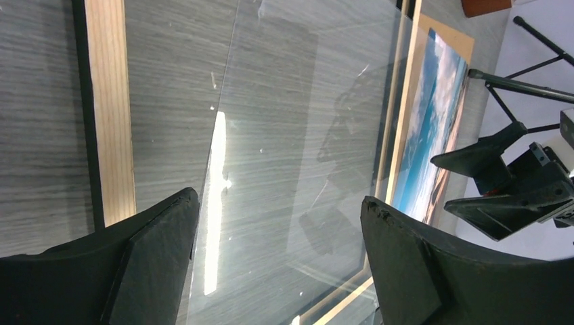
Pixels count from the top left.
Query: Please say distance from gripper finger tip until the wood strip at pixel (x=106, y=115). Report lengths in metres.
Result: 0.092
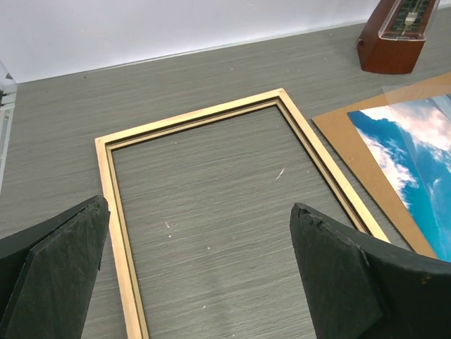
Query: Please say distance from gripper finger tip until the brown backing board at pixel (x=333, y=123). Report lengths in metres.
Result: 0.433
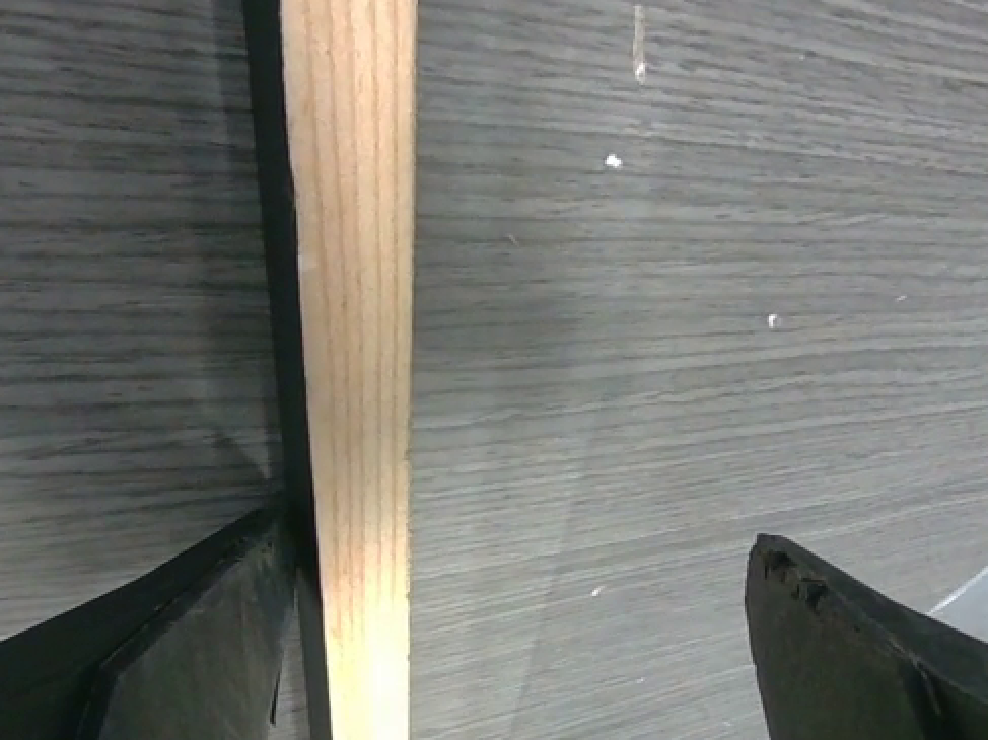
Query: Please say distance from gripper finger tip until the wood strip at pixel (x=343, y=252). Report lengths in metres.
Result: 0.058
